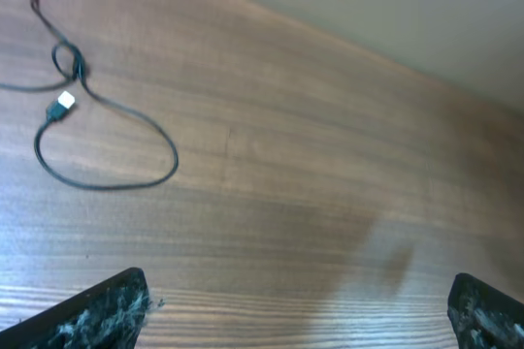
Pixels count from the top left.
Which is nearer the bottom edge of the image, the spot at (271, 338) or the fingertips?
the spot at (271, 338)
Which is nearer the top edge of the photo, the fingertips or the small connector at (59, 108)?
the small connector at (59, 108)
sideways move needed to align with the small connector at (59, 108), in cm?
left: 26.9 cm
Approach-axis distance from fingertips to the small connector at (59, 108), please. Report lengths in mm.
approximately 271 mm
